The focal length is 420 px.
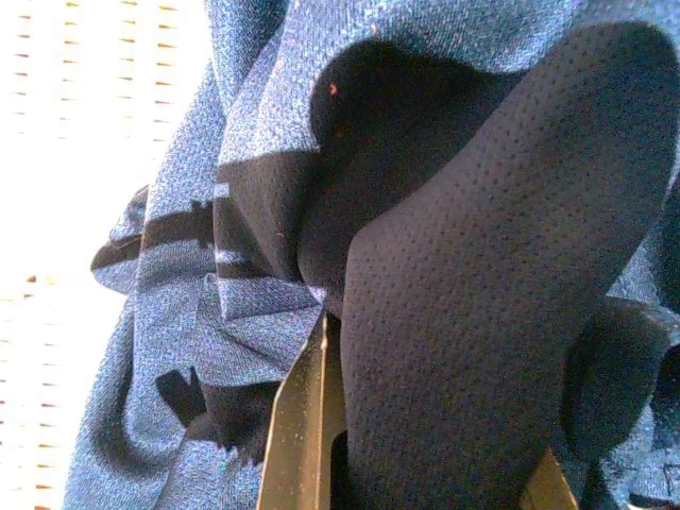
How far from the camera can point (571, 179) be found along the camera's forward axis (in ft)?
0.18

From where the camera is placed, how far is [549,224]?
56mm

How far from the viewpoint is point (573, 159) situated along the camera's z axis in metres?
0.06
